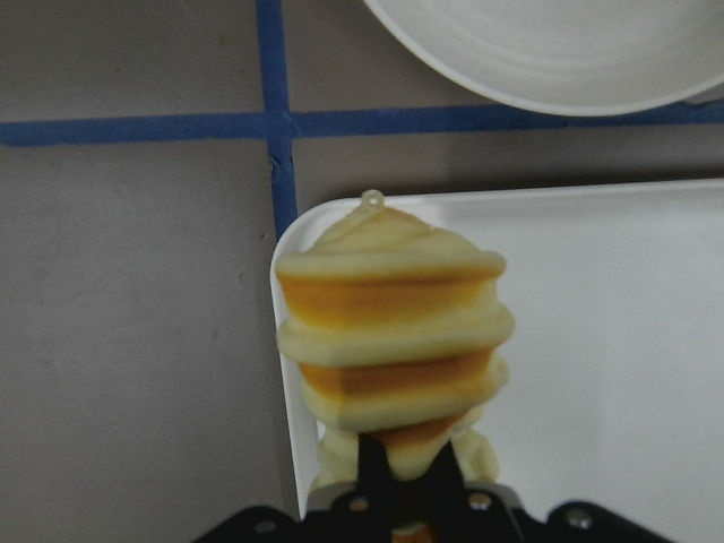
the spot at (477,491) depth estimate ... 116 mm
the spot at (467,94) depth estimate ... 208 mm
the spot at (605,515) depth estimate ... 106 mm
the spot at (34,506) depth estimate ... 279 mm
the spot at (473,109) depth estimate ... 209 mm
